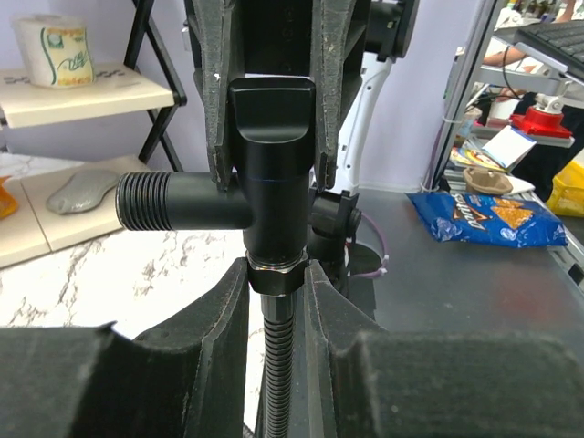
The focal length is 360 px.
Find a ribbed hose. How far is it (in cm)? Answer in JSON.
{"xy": [278, 332], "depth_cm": 15.3}
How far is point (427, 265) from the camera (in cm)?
65.0
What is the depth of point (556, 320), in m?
0.568
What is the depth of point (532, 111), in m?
1.220
